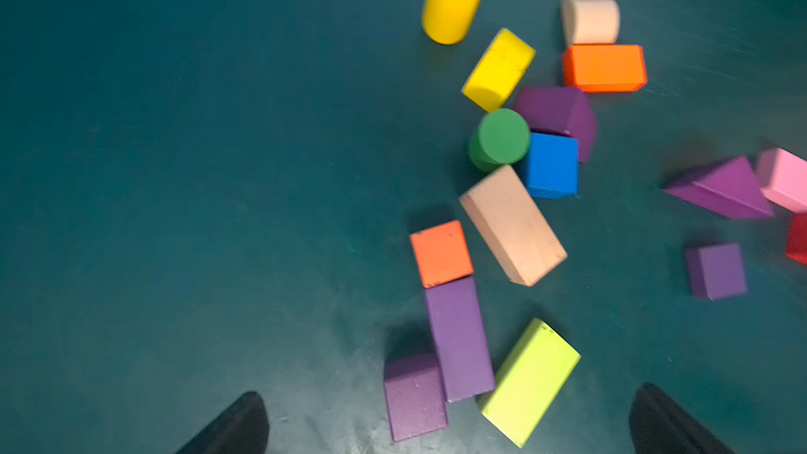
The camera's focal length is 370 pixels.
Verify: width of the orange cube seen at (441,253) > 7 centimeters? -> no
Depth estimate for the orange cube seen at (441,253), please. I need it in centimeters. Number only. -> 21.0
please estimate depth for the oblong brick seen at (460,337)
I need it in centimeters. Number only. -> 20.5
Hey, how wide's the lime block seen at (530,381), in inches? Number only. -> 1.3
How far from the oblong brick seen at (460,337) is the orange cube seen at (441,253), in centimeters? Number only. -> 4.4
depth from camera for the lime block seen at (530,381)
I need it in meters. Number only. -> 0.209
